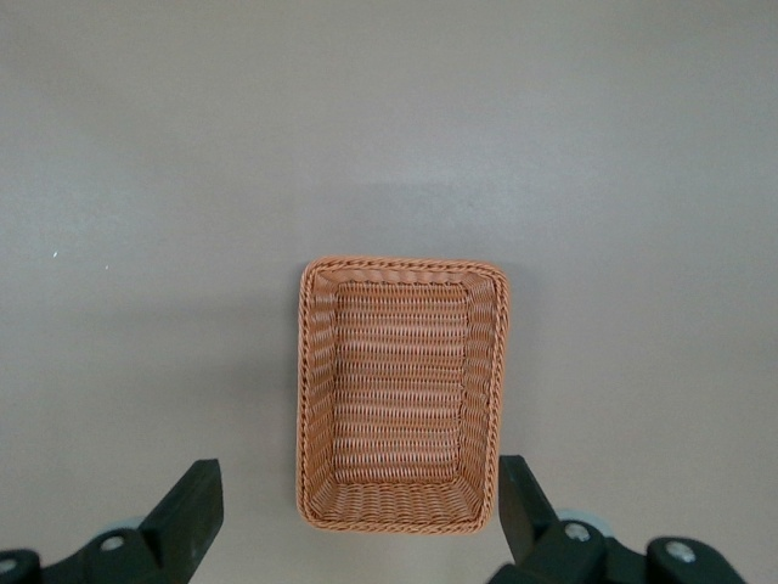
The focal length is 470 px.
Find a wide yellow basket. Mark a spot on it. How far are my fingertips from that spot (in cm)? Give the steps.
Where the fingertips would meet: pixel (361, 465), depth ≈ 16.4 cm
Wide yellow basket: pixel (404, 337), depth ≈ 61.2 cm
Ahead = object depth - fingertip depth = 61.2 - 16.4 = 44.8 cm
Right of the fingertips ≈ 2.6 cm
Down from the fingertips ≈ -0.3 cm
Straight-line distance = √(ahead² + right² + down²) = √(44.8² + 2.6² + (-0.3)²) = 44.9 cm
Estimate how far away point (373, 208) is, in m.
0.594
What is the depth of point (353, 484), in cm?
63.6
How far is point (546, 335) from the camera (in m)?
0.612
